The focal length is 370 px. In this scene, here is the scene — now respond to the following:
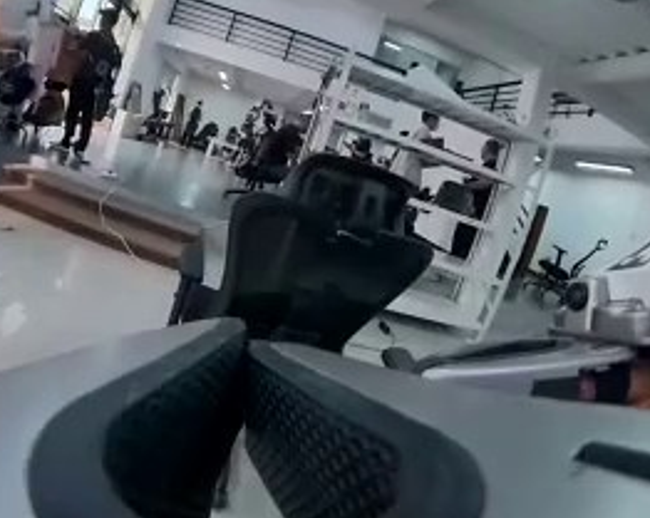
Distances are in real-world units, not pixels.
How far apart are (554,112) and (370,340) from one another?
445.0cm

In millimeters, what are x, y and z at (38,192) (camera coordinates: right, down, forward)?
(-2253, -432, 2404)

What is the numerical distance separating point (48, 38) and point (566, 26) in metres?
4.99

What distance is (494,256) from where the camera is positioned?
12.213 ft

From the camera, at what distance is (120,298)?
2.00m

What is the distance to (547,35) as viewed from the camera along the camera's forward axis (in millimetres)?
3078

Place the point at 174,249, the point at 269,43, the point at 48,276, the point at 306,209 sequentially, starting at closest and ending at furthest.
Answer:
the point at 306,209
the point at 48,276
the point at 174,249
the point at 269,43

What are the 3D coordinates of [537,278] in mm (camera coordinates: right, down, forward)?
(3118, 391, 5495)

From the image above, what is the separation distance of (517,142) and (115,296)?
3.63m

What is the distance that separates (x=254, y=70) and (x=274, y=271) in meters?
3.97

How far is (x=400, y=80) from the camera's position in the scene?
2.68 m

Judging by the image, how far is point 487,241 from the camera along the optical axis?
3.77 m

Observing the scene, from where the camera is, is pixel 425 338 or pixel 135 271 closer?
pixel 135 271

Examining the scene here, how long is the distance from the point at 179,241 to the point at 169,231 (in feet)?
0.38

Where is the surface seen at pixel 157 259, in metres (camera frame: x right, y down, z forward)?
(-1.213, 0.038, 2.600)

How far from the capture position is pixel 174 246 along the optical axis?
2.74 m

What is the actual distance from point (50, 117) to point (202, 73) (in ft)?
6.51

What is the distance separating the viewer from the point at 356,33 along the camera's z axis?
4.16 meters

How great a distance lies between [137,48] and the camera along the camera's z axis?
11.738 feet

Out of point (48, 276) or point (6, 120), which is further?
point (6, 120)

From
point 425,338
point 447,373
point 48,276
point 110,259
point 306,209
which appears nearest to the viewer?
point 447,373

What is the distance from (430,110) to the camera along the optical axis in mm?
3108

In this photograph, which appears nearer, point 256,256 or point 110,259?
point 256,256
